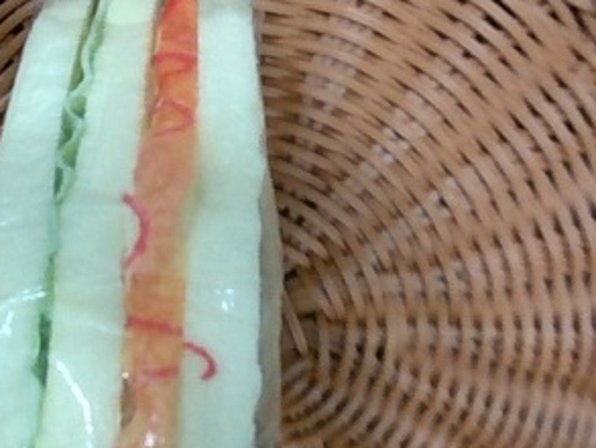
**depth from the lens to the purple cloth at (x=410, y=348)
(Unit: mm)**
I don't see a purple cloth.

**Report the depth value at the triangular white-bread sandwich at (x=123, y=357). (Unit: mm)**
about 120 mm

